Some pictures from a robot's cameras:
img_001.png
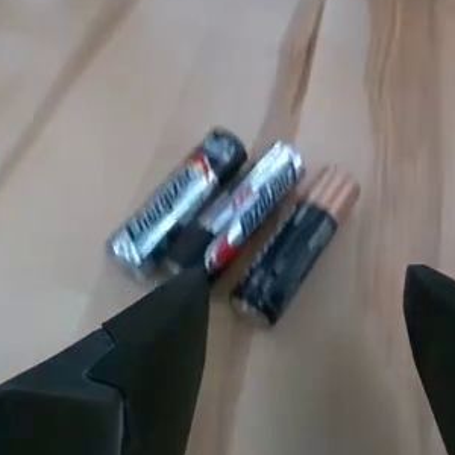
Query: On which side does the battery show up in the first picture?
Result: Left.
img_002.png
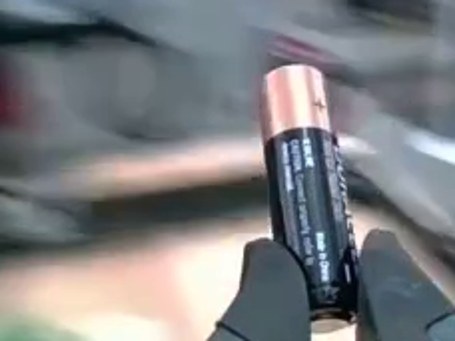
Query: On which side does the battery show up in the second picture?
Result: Right.
